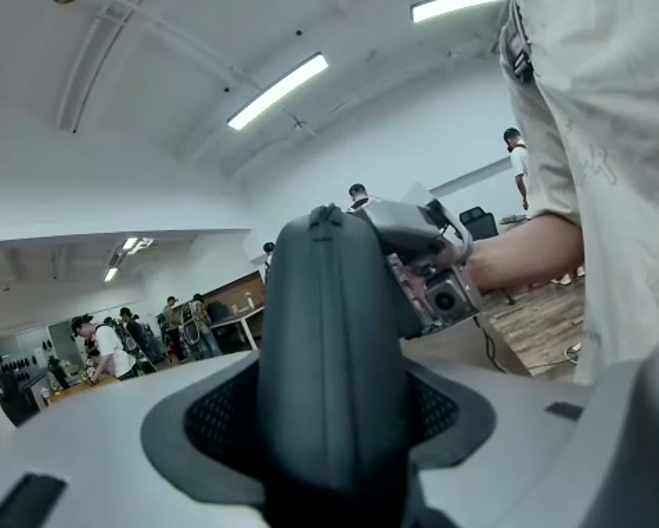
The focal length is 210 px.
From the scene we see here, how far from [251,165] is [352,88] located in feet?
6.78

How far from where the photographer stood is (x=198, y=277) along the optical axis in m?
4.52

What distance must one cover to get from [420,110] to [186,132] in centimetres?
336.6

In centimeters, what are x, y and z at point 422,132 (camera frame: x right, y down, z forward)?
(137.1, -187.4, 255.1)

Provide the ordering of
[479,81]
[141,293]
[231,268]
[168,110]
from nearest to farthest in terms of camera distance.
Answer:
1. [168,110]
2. [479,81]
3. [231,268]
4. [141,293]

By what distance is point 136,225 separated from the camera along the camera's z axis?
5.710 feet

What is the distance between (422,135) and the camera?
2563 millimetres

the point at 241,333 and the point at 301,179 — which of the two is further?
the point at 241,333

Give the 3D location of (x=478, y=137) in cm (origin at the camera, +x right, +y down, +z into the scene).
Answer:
(216.2, -176.3, 234.3)

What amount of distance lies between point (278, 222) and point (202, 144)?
172.6cm

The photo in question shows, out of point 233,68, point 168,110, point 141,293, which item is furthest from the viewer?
point 141,293

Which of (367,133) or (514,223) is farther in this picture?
(367,133)

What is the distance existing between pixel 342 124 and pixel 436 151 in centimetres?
148.6

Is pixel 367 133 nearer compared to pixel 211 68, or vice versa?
pixel 211 68

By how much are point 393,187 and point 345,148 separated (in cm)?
95.8

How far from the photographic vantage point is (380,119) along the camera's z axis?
8.791ft

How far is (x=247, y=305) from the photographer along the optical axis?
13.875ft

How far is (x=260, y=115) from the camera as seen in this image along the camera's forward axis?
2434 millimetres

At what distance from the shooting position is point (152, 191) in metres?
1.99

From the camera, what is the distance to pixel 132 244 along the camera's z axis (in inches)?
124.22

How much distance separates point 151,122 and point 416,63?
3640 mm

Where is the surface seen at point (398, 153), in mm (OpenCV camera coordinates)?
(1012, -1599, 2730)

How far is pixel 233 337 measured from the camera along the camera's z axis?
448.5 centimetres
